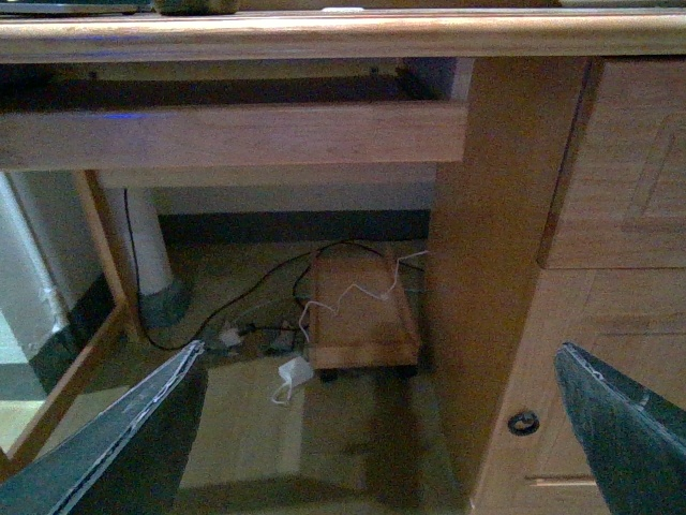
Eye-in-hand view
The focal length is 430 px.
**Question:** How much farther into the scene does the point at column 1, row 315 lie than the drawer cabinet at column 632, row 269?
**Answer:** approximately 395 mm

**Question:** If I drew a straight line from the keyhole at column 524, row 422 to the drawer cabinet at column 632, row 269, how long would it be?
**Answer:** approximately 246 mm

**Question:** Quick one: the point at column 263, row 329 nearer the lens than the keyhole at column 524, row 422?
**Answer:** no

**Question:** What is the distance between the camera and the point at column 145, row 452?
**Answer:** approximately 75 mm

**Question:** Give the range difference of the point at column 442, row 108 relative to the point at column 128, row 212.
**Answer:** approximately -583 mm

